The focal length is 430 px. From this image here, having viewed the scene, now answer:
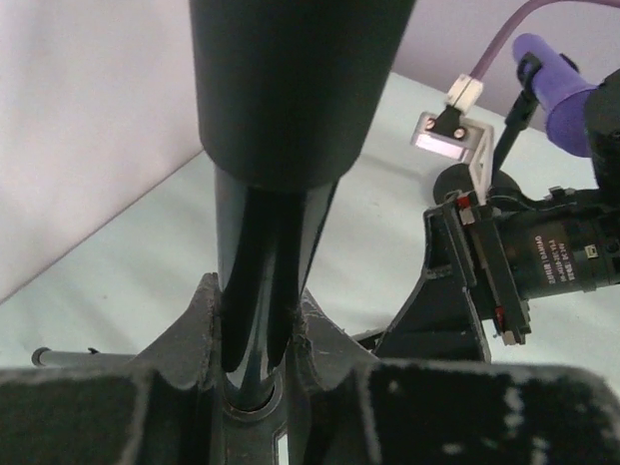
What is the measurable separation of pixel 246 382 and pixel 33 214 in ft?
1.426

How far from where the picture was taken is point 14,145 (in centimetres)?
38.8

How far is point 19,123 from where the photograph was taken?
38.3 centimetres

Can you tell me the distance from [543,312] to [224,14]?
53.0 cm

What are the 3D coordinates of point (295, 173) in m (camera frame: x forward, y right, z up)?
(0.067, -0.002, 0.009)

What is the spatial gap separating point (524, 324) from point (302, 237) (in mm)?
226

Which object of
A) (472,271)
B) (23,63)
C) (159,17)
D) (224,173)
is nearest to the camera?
(224,173)

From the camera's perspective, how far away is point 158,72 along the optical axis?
488 mm

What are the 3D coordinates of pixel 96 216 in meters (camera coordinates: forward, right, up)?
(0.515, -0.269, 0.021)

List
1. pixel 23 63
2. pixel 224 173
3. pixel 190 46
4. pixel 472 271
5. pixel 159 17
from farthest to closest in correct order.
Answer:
pixel 190 46 > pixel 159 17 > pixel 23 63 > pixel 472 271 > pixel 224 173

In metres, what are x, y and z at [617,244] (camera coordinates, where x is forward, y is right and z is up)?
(0.250, 0.168, -0.007)

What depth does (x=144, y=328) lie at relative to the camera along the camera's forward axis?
451 millimetres

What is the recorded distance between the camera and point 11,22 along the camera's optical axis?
0.336 metres

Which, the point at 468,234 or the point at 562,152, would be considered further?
the point at 562,152

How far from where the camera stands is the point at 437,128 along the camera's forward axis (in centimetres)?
27.7

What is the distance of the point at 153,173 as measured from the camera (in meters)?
0.561

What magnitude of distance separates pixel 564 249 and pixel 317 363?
23.2 centimetres

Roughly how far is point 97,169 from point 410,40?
1.865ft

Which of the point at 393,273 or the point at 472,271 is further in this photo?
the point at 393,273

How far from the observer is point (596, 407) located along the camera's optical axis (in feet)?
0.112

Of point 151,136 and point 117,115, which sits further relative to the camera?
point 151,136

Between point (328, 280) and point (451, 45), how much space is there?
47.5cm

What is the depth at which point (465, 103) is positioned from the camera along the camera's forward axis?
26.5 cm
